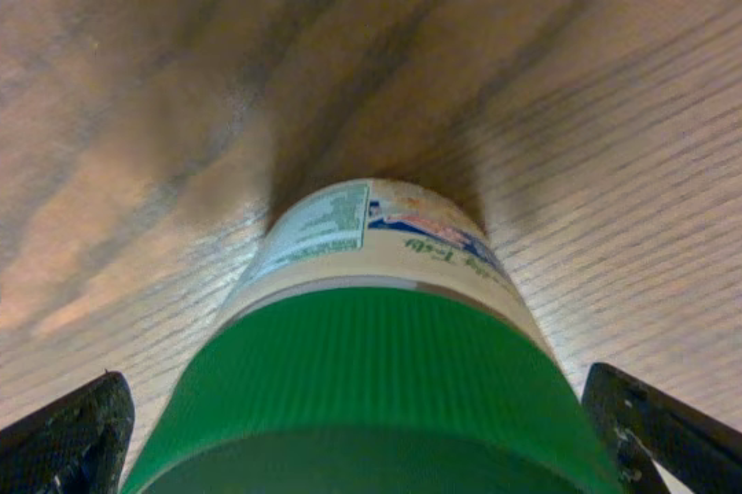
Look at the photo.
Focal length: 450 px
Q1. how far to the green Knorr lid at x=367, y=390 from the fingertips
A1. 4.6cm, roughly.

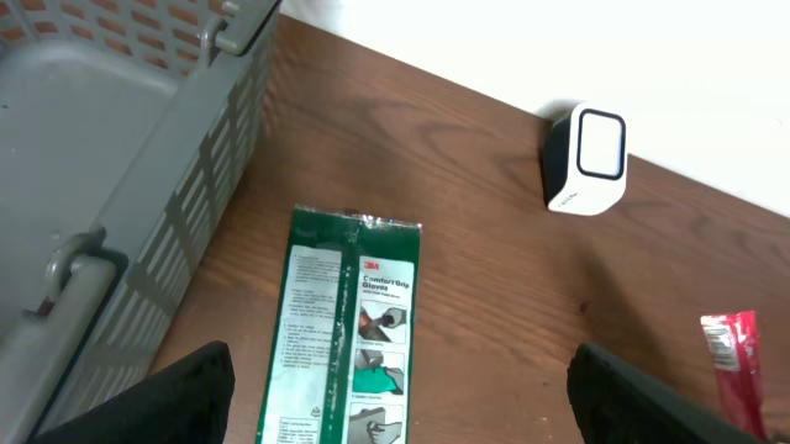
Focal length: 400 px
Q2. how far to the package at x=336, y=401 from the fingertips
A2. 31.7cm, roughly.

